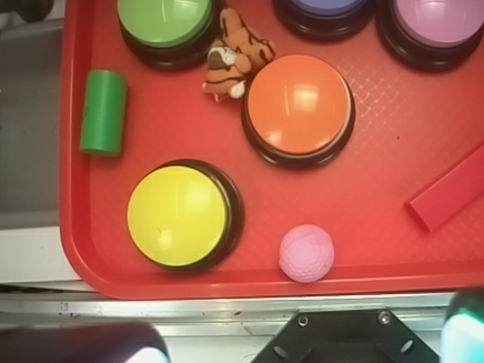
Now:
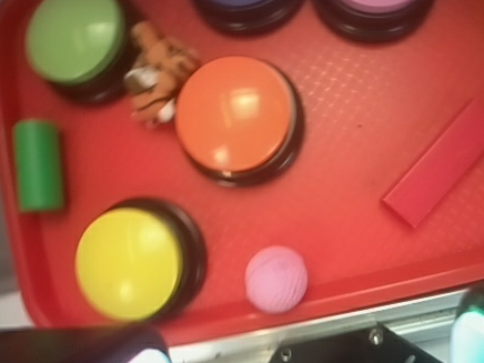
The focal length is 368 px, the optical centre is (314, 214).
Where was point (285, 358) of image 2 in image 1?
[302, 324]
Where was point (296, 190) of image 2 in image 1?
[334, 181]
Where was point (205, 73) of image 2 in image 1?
[281, 65]
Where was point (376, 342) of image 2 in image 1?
[384, 322]
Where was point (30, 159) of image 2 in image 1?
[98, 105]
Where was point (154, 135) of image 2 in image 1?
[217, 108]
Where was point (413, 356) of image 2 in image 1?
[411, 341]
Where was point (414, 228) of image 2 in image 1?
[430, 232]
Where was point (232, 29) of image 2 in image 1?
[302, 31]
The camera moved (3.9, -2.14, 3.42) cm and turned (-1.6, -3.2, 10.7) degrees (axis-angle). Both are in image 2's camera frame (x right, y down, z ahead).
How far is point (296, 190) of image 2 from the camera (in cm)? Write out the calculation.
Match in image 1: (334, 181)
Lens distortion: small
With the camera's turn undone = (334, 181) rotated by (1.6, 3.2, -10.7) degrees = (347, 165)
Disparity in x = 347 - 296 = 51 px
Pixels from centre = 347 - 314 = 33 px
Depth = (focal length · move right - pixels from centre · move ahead) / disparity = (368 · 3.9 - 33 · 3.42) / 51 = (1435.2 - 112.86) / 51 = 1322.34 / 51 = 25.9 cm
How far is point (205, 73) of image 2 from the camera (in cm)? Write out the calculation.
Match in image 1: (281, 65)
Lens distortion: small
With the camera's turn undone = (281, 65) rotated by (1.6, 3.2, -10.7) degrees = (273, 61)
Disparity in x = 273 - 205 = 68 px
Pixels from centre = 273 - 314 = -41 px
Depth = (focal length · move right - pixels from centre · move ahead) / disparity = (368 · 3.9 - (-41) · 3.42) / 68 = (1435.2 - (-140.22)) / 68 = 1575.42 / 68 = 23.2 cm
